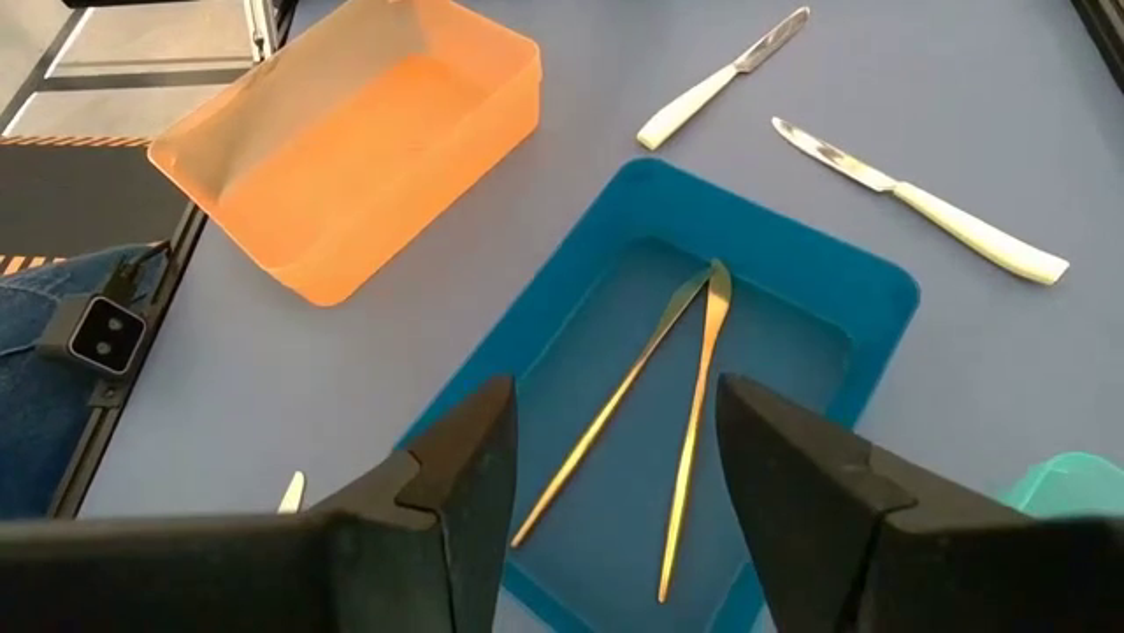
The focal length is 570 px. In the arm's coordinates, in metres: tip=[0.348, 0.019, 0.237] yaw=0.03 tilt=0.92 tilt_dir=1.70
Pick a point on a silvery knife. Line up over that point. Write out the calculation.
Silvery knife: at (1040, 266)
Spot straight below the gripper: (627, 574)
Error right in the picture ≈ 0.274 m
Error up in the picture ≈ 0.174 m
Picture right, in the arm's axes = (cos(yaw), sin(yaw)) = (cos(0.03), sin(0.03)) = (1.000, 0.030)
Picture up, in the arm's axes = (-sin(yaw), cos(yaw)) = (-0.030, 1.000)
Move = error right × picture right + error up × picture up = 0.274 × (1.000, 0.030) + 0.174 × (-0.030, 1.000) = (0.269, 0.182) m
Target = tip + move = (0.348, 0.019) + (0.269, 0.182) = (0.617, 0.201) m
Distance to move = √(0.269² + 0.182²) = 0.325 m
Lined up to begin with (within 0.02 m)? 0.325 ≥ 0.02, so no
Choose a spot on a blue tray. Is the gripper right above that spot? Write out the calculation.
Blue tray: at (826, 299)
Spot straight below the gripper: (627, 574)
Error right in the picture ≈ 0.135 m
Error up in the picture ≈ 0.154 m
Picture right, in the arm's axes = (cos(yaw), sin(yaw)) = (cos(0.03), sin(0.03)) = (1.000, 0.030)
Picture up, in the arm's axes = (-sin(yaw), cos(yaw)) = (-0.030, 1.000)
Move = error right × picture right + error up × picture up = 0.135 × (1.000, 0.030) + 0.154 × (-0.030, 1.000) = (0.130, 0.158) m
Target = tip + move = (0.348, 0.019) + (0.130, 0.158) = (0.478, 0.177) m
Distance to move = √(0.130² + 0.158²) = 0.205 m
Lined up (within 0.02 m)? 0.205 ≥ 0.02, so no
